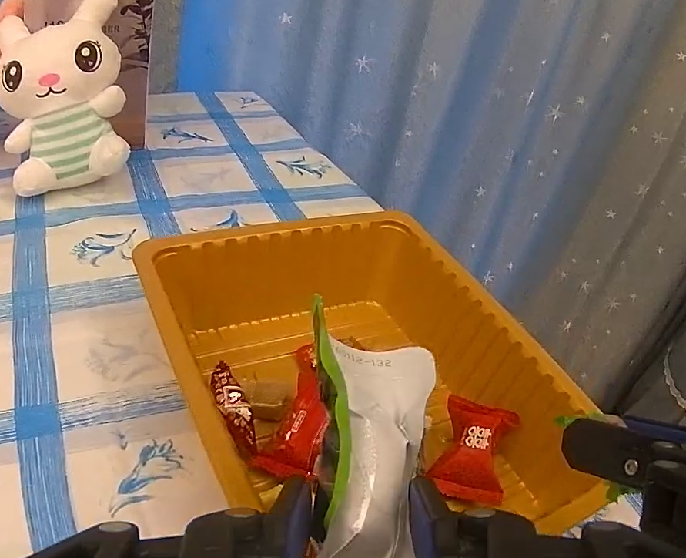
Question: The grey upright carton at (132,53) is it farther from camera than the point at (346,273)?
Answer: Yes

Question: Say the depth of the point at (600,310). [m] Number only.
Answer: 1.213

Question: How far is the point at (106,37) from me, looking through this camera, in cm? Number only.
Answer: 47.0

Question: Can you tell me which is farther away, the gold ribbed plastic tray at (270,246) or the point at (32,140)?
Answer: point at (32,140)

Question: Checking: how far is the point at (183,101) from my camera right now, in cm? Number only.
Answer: 73.6

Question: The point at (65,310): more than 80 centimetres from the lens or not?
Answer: No

